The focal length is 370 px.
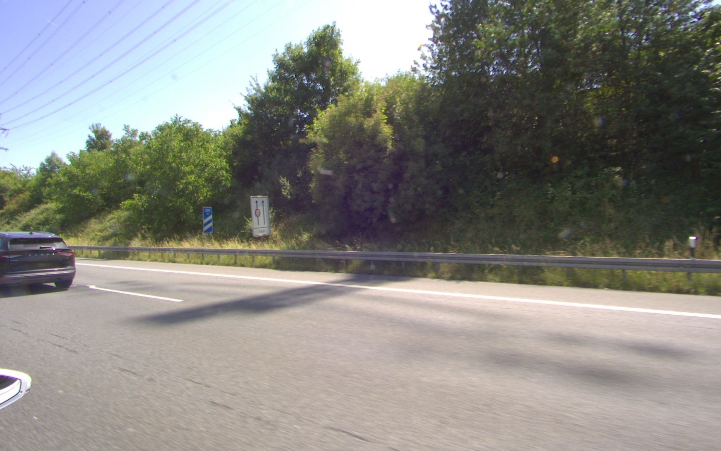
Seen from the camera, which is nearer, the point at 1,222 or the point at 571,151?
the point at 571,151

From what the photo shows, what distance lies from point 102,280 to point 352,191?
451 inches

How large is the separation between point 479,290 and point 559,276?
2784 millimetres

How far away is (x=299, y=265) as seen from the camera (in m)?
15.9

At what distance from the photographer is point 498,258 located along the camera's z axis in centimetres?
1178

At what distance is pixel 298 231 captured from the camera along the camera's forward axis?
72.8 feet

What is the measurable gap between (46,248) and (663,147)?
2090cm

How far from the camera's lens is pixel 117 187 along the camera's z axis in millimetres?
39086

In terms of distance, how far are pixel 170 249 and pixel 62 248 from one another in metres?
12.1

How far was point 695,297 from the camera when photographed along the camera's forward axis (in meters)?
8.68

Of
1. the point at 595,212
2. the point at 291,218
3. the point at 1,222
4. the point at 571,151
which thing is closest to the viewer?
the point at 595,212

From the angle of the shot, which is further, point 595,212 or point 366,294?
point 595,212

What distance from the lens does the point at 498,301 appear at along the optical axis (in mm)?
8254

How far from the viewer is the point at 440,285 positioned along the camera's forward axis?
35.1 ft

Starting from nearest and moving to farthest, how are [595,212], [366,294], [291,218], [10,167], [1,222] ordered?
[366,294] < [595,212] < [291,218] < [1,222] < [10,167]

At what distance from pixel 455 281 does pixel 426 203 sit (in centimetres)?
650

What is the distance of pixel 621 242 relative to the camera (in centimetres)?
1255

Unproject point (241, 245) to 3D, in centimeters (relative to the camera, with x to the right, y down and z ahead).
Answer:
(-604, 100, 1895)

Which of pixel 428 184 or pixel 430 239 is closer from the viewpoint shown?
pixel 430 239

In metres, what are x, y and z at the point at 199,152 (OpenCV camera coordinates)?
(-11.75, -5.09, 27.22)

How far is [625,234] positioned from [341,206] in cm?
1194

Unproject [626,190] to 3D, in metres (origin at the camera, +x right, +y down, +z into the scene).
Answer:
(10.99, -1.37, 15.41)

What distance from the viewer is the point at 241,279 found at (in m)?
12.4
